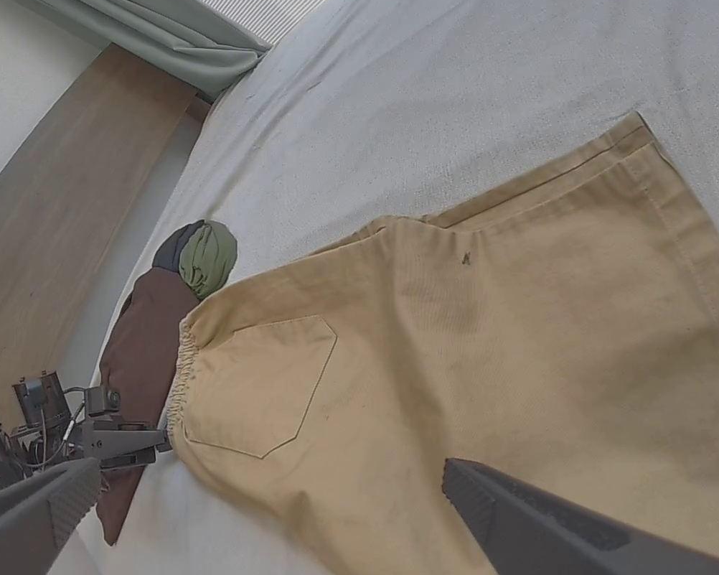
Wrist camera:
1. Which is further off, the point at [458, 550] or the point at [546, 246]?
The point at [546, 246].
2. The point at [142, 19] or the point at [377, 51]: which one is farther away from the camera?
The point at [142, 19].
3. How far is the point at [458, 550] from the point at [377, 51]?
Approximately 580 millimetres.
4. For the point at [441, 51] and the point at [22, 268], which is farther from the camera?
The point at [22, 268].
